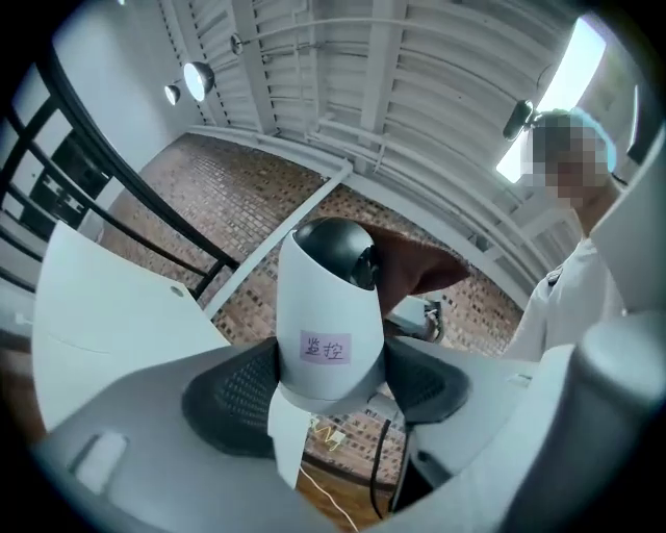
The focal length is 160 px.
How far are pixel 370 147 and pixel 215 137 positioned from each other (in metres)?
3.394

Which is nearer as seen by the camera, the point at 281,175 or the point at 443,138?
the point at 443,138

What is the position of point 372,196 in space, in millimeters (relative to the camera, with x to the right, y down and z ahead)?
(432, -758, 1655)

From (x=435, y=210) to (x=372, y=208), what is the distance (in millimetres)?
801

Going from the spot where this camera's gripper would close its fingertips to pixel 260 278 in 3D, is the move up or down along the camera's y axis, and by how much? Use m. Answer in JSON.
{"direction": "down", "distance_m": 0.073}

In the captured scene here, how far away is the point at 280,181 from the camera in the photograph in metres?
1.738

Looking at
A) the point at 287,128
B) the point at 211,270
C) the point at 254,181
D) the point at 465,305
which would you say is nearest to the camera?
the point at 211,270

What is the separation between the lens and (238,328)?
1.131 metres

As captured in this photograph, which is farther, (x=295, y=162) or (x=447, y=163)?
(x=295, y=162)

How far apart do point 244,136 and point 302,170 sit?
5.452ft

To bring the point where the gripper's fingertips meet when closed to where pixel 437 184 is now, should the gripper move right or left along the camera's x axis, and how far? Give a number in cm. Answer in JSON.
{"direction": "right", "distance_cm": 99.4}

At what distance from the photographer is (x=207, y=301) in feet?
3.895

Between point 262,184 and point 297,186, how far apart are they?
45.0 centimetres

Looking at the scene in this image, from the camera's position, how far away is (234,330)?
1.122 m

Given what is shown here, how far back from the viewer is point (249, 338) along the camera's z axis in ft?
3.632

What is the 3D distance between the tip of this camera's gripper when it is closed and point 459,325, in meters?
1.643

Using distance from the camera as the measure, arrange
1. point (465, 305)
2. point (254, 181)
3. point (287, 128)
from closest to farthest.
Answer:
point (465, 305) → point (254, 181) → point (287, 128)

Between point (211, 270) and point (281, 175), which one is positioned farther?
point (281, 175)

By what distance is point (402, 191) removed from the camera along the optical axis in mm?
1707

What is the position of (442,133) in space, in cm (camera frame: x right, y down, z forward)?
(107.2, -127.8, 109.3)

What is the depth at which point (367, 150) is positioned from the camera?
1.403 m

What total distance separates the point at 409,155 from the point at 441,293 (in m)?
1.293

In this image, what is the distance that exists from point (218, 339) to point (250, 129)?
3.805 meters

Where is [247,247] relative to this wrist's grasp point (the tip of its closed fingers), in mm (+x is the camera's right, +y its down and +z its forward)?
(-837, -215, 1295)

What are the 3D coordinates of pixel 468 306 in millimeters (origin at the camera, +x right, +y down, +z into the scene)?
(1315, 415, 1228)

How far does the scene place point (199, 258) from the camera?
1.350 metres

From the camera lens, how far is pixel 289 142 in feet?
5.894
